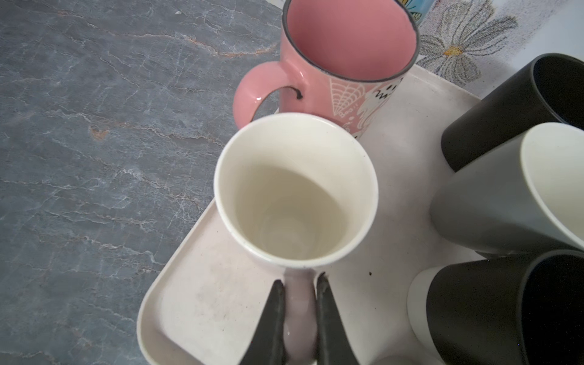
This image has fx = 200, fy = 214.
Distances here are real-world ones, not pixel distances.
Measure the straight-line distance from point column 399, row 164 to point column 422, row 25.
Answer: Approximately 18.9 cm.
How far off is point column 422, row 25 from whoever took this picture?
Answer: Approximately 27.6 cm.
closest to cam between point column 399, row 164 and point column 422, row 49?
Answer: Point column 399, row 164.
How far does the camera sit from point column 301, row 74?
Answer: Approximately 11.7 cm.
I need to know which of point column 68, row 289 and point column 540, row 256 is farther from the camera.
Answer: Point column 68, row 289.
